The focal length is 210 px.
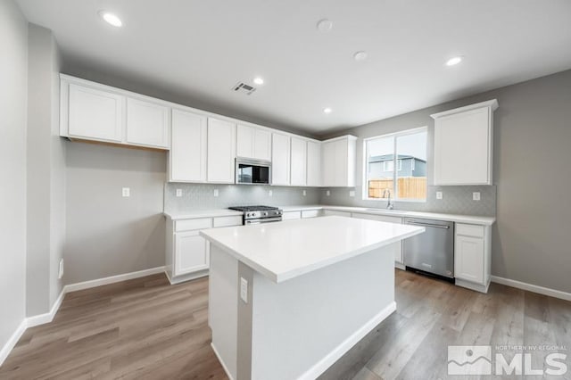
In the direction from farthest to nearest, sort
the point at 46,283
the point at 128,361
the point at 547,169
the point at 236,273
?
the point at 547,169 > the point at 46,283 > the point at 128,361 > the point at 236,273

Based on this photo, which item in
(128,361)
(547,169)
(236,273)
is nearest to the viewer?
(236,273)

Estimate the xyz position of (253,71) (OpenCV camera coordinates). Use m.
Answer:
(-0.40, -1.49, 2.64)

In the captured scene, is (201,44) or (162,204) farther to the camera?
(162,204)

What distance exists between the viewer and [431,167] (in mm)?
3568

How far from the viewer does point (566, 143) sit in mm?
2508

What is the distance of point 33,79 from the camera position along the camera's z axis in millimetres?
1904

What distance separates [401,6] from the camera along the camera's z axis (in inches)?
65.3

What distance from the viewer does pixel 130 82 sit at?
115 inches

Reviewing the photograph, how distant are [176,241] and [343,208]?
121 inches

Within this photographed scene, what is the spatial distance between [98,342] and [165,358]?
0.65 meters

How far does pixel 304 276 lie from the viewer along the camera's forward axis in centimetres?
139

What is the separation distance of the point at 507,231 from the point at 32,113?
5.57m

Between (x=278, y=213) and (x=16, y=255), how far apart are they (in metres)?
2.96

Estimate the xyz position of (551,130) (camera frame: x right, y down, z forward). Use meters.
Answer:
(3.31, -0.74, 2.60)

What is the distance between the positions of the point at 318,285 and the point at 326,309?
0.22 meters

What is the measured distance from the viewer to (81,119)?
7.75ft

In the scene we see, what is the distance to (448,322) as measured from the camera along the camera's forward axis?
203cm

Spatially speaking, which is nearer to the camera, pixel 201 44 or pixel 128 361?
pixel 128 361

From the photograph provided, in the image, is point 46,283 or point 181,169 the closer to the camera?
point 46,283

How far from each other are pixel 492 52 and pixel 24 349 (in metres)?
5.04

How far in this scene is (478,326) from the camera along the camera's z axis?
1974 mm

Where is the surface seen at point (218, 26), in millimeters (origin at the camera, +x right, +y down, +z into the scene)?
(-612, -1488, 1902)
